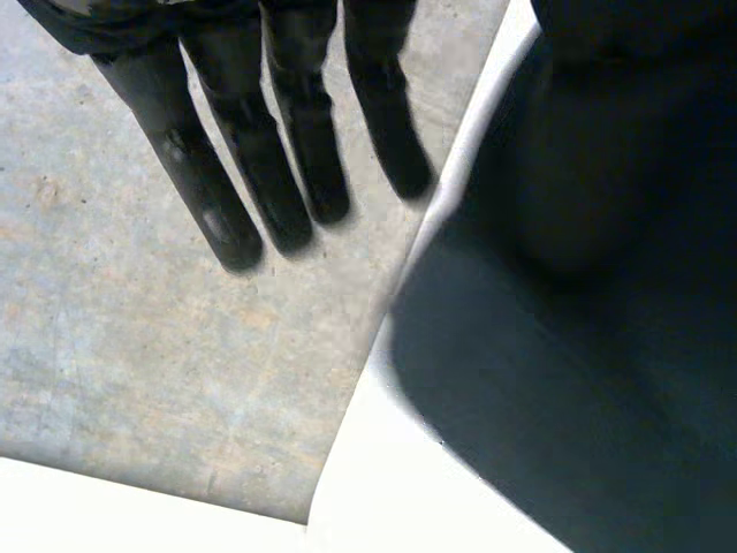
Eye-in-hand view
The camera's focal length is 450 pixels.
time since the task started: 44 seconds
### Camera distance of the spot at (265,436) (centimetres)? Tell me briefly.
The spot at (265,436) lies at roughly 59.1 cm from the camera.

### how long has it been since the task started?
44 seconds

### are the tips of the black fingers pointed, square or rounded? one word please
rounded

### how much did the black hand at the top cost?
can't tell from the photo

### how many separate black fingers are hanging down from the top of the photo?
four fingers

